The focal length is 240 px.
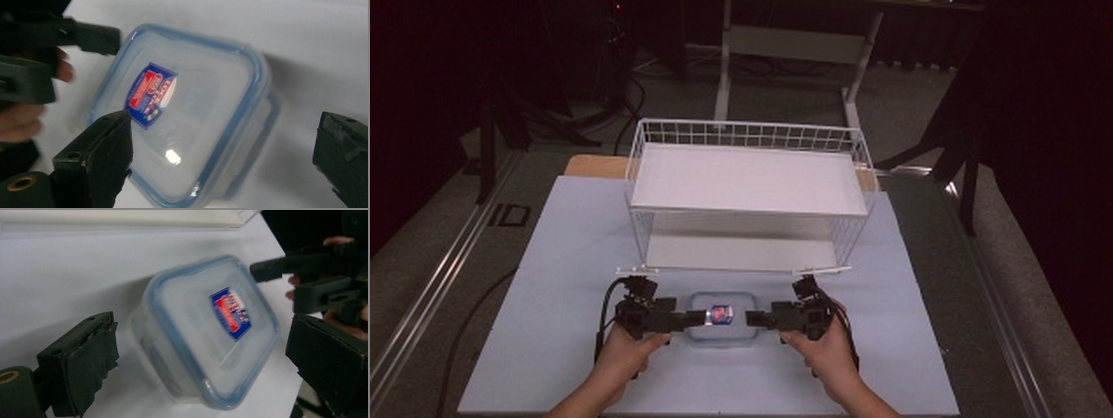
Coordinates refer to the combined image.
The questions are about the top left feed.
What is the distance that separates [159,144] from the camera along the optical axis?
129 millimetres

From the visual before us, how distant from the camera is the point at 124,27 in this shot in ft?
1.008

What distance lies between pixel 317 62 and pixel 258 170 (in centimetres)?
7.5

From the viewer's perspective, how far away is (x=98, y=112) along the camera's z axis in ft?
0.590

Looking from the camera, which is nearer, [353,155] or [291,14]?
[353,155]

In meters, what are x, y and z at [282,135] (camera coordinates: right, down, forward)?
(0.059, 0.019, 0.141)

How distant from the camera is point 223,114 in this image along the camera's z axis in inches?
4.34

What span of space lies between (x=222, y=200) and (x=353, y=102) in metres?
0.095

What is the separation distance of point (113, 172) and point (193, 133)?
0.160ft

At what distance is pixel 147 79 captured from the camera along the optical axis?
153 millimetres

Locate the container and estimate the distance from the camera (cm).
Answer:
[186, 114], 12.3 cm

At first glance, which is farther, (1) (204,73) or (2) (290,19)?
(2) (290,19)

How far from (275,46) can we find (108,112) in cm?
12.5

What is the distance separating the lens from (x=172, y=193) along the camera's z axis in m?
0.113

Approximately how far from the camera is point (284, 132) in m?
0.141

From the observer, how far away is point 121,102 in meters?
0.164

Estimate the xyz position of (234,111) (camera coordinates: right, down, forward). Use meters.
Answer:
(0.023, 0.003, 0.108)

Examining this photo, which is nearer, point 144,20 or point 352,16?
point 352,16
